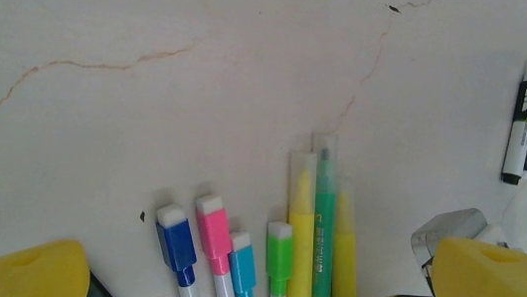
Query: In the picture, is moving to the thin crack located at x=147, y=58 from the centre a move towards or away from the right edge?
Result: away from
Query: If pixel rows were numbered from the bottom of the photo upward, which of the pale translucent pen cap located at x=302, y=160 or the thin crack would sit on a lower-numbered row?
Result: the pale translucent pen cap
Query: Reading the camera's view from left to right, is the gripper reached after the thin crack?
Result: yes
